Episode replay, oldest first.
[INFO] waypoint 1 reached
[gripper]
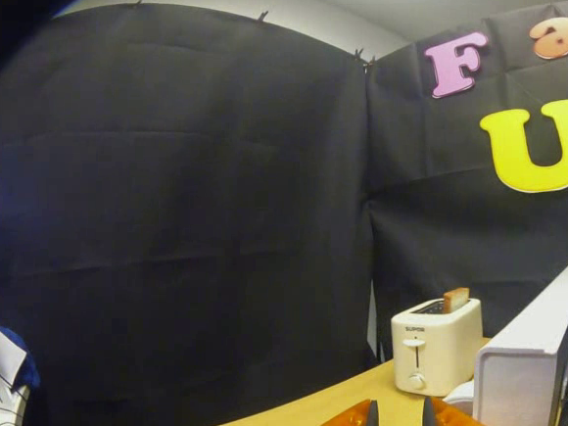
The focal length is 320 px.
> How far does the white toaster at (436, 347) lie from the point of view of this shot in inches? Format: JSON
{"result_in": 17.1}
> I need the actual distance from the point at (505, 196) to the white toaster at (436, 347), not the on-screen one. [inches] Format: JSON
{"result_in": 22.7}
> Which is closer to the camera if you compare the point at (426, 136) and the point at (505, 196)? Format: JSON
{"result": "point at (505, 196)"}
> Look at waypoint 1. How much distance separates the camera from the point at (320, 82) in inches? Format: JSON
{"result_in": 44.7}
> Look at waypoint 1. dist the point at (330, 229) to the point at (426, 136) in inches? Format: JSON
{"result_in": 19.1}
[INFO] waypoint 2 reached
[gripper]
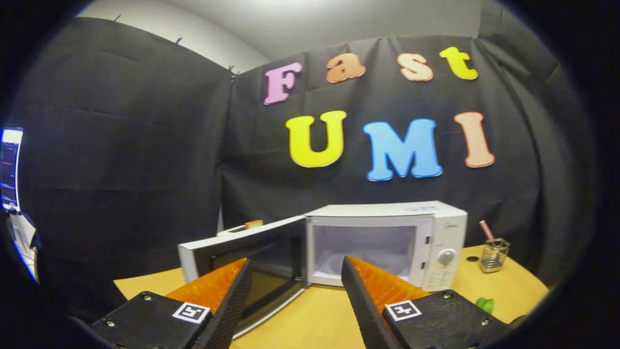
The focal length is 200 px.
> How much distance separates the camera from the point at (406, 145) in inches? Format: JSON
{"result_in": 32.4}
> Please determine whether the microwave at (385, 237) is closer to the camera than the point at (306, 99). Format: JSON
{"result": true}
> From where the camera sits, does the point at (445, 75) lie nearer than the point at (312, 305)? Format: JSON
{"result": false}
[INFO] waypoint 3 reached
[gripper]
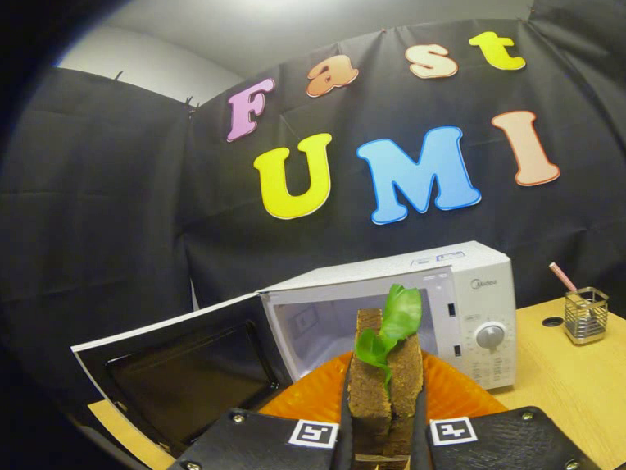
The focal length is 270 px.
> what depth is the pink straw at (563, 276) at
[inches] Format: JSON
{"result_in": 13.7}
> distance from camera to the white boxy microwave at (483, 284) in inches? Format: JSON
{"result_in": 10.7}
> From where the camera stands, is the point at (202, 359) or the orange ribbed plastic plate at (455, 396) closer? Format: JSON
{"result": "orange ribbed plastic plate at (455, 396)"}
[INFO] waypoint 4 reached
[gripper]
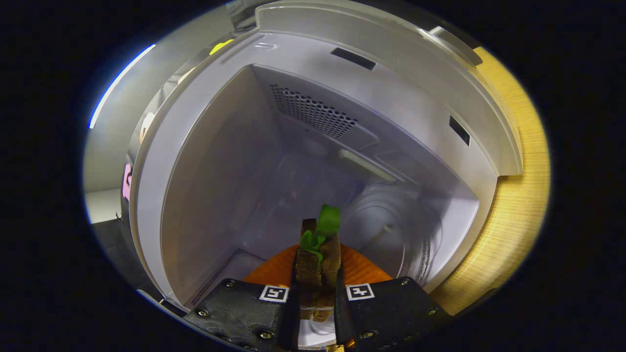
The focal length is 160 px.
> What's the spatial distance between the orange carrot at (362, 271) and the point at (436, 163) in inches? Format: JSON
{"result_in": 4.0}
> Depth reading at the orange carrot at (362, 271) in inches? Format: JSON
{"result_in": 3.4}
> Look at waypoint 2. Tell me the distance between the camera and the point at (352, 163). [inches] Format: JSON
{"result_in": 36.2}
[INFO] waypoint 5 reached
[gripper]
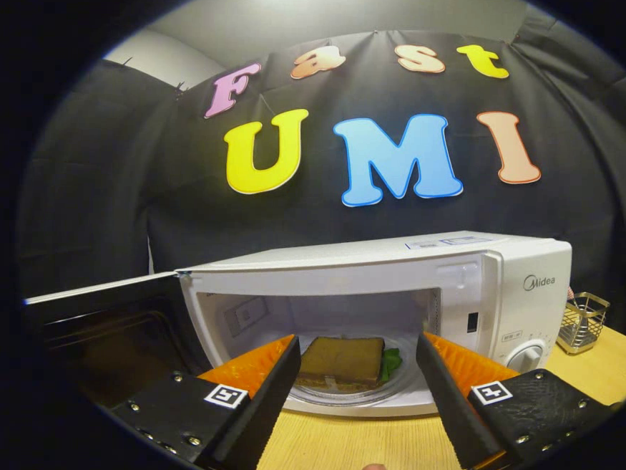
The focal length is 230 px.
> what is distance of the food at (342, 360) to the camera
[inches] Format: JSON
{"result_in": 11.0}
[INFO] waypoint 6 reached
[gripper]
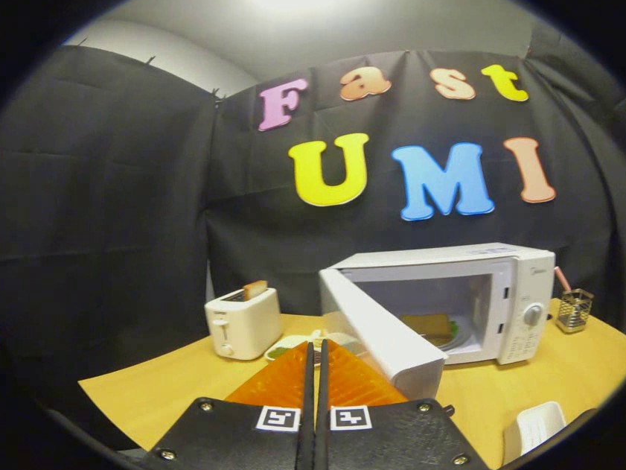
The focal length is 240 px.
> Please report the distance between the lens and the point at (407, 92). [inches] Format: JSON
{"result_in": 30.5}
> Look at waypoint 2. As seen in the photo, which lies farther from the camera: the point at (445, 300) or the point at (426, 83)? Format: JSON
{"result": "point at (426, 83)"}
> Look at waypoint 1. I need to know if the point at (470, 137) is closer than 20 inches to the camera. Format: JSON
{"result": false}
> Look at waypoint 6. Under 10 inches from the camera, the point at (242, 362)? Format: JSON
{"result": false}
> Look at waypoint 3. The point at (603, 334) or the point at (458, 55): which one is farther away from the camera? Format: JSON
{"result": "point at (458, 55)"}
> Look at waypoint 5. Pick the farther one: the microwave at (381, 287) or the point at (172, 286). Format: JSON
{"result": "point at (172, 286)"}
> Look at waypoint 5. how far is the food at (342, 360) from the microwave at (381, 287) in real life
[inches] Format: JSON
{"result_in": 7.4}
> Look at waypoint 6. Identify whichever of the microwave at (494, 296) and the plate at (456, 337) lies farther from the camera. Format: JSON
{"result": "plate"}
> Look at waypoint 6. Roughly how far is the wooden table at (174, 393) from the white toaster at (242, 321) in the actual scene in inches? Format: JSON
{"result_in": 10.1}
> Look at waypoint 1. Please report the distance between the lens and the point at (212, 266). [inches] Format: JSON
{"result_in": 32.8}
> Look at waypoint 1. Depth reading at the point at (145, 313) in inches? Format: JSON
{"result_in": 28.6}
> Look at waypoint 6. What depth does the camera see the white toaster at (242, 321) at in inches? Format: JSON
{"result_in": 19.9}
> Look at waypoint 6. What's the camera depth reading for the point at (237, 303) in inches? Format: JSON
{"result_in": 20.8}
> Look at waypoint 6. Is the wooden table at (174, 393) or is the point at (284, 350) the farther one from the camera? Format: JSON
{"result": "point at (284, 350)"}
